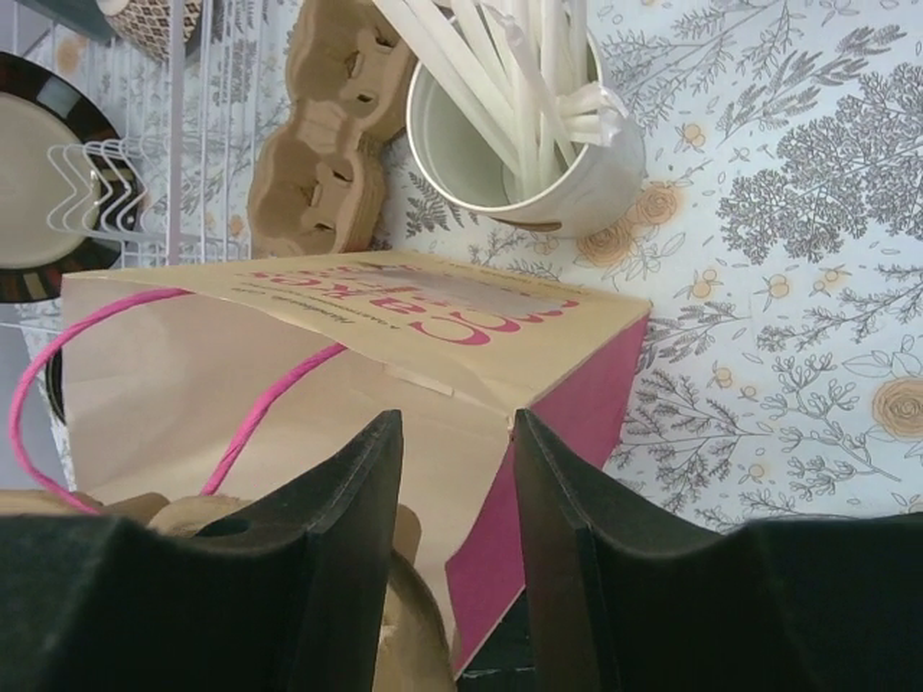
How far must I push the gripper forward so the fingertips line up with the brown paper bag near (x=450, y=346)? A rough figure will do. About 0.06 m.
